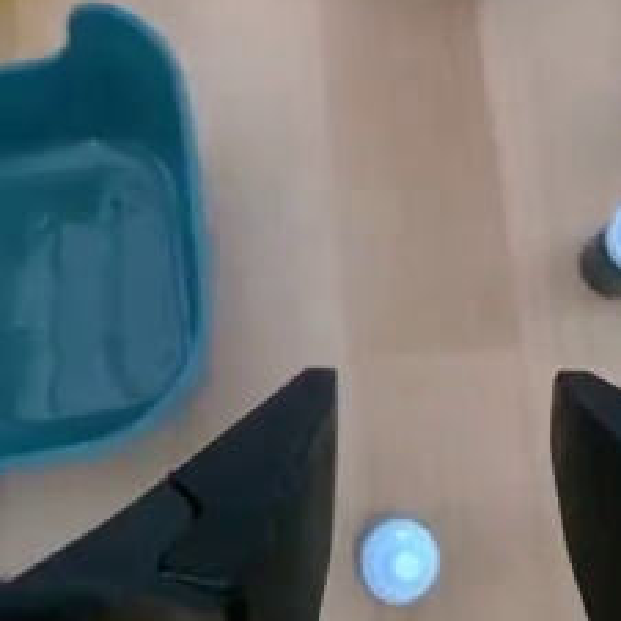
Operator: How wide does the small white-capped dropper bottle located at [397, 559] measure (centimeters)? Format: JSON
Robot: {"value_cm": 1.8}
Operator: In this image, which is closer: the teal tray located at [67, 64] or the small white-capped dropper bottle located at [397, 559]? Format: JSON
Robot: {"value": "small white-capped dropper bottle"}
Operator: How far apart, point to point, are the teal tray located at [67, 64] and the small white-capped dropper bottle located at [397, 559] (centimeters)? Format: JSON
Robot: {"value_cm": 14.4}
